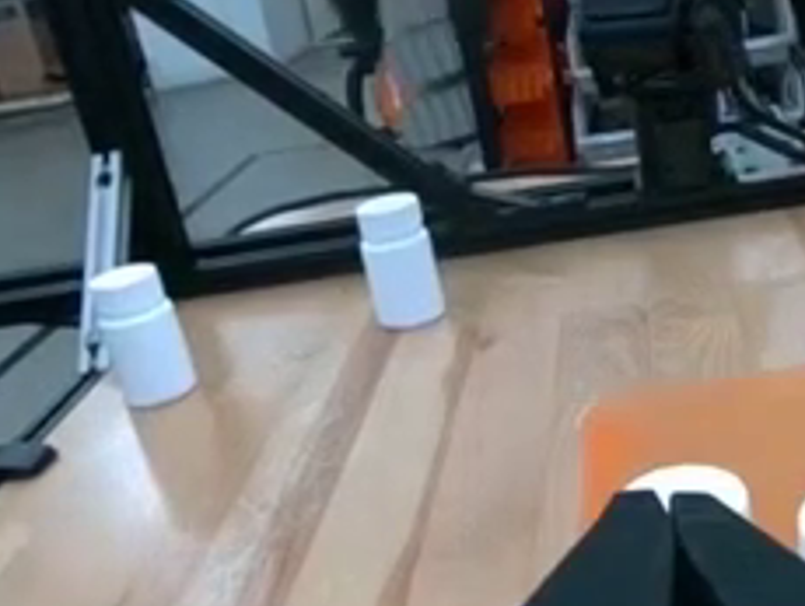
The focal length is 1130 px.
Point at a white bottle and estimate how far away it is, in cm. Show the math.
Location: (148, 355)
Opposite edges: (119, 267), (163, 400)
Apparent size = sqrt((163 - 119)^2 + (400 - 267)^2) = 140 px
Physical size: about 7.5 cm
Depth = focal length * physical size / apparent size = 1130 * 7.5 / 140 = 60.5 cm
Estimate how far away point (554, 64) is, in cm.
277.8
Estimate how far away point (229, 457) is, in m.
0.54
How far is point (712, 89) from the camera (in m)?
0.71
